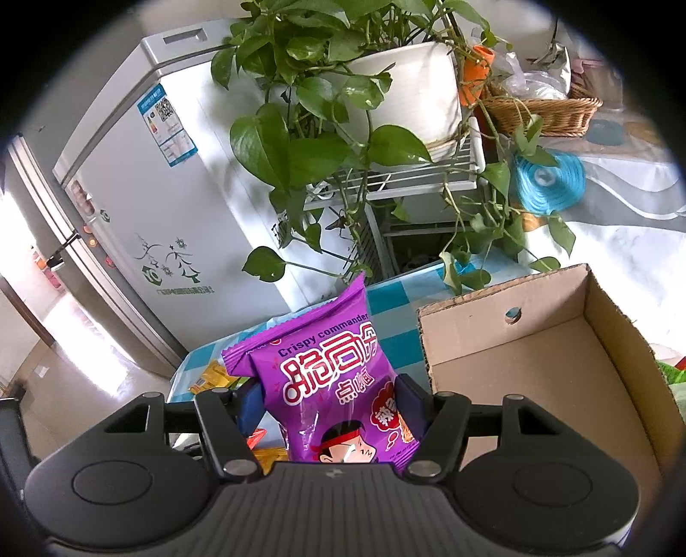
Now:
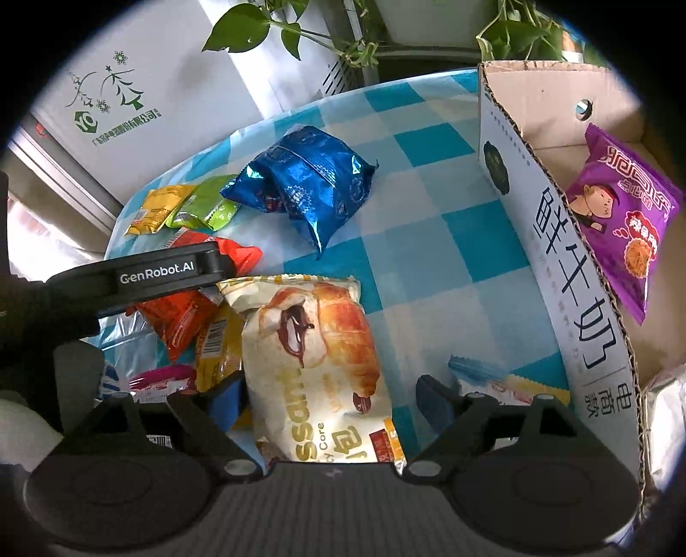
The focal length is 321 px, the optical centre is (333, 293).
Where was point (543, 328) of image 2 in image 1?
hidden
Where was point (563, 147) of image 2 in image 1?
[499, 345]
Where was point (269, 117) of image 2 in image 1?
[295, 310]
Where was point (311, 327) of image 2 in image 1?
hidden
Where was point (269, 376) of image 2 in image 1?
hidden
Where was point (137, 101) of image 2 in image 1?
[195, 277]
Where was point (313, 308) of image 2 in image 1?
hidden
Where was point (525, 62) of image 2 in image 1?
[454, 299]
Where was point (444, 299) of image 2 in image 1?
hidden
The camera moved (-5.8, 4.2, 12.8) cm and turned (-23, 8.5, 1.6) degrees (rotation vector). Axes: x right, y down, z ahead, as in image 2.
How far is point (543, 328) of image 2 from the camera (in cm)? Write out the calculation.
Same point in image 1: hidden, so can't triangulate
Depth by eye ~ 15.1 cm
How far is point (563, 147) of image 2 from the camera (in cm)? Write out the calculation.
Same point in image 1: (499, 345)
Lens distortion: too large to triangulate
Depth by eye ~ 18.4 cm
